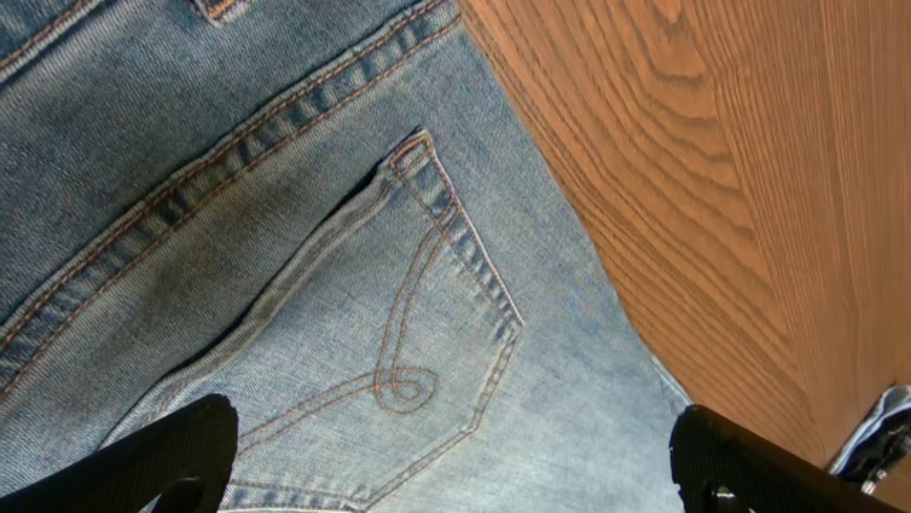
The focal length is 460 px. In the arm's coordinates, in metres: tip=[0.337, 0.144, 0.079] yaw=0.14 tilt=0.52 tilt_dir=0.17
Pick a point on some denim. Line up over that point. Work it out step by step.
Denim: pixel (295, 244)
Going straight down, the gripper lands at: (328, 258)
Gap right in the picture ≈ -0.010 m
Gap up in the picture ≈ 0.007 m
Picture right, in the arm's axes = (cos(yaw), sin(yaw)) = (cos(0.14), sin(0.14)) = (0.990, 0.140)
Picture up, in the arm's axes = (-sin(yaw), cos(yaw)) = (-0.140, 0.990)
Move = gap right × picture right + gap up × picture up = -0.010 × (0.990, 0.140) + 0.007 × (-0.140, 0.990) = (-0.011, 0.006) m
Goal = tip + move = (0.337, 0.144) + (-0.011, 0.006) = (0.326, 0.150) m
Distance to move = √((-0.011)² + 0.006²) = 0.013 m
Lined up before the move (within 0.02 m)? 0.013 < 0.02, so yes
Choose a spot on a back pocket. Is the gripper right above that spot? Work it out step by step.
Back pocket: pixel (356, 368)
Going straight down, the gripper lands at: (328, 258)
Gap right in the picture ≈ 0.007 m
Gap up in the picture ≈ -0.052 m
Picture right, in the arm's axes = (cos(yaw), sin(yaw)) = (cos(0.14), sin(0.14)) = (0.990, 0.140)
Picture up, in the arm's axes = (-sin(yaw), cos(yaw)) = (-0.140, 0.990)
Move = gap right × picture right + gap up × picture up = 0.007 × (0.990, 0.140) + (-0.052) × (-0.140, 0.990) = (0.014, -0.050) m
Goal = tip + move = (0.337, 0.144) + (0.014, -0.050) = (0.351, 0.094) m
Distance to move = √(0.014² + (-0.050)²) = 0.052 m
Lined up (within 0.02 m)? 0.052 ≥ 0.02, so no
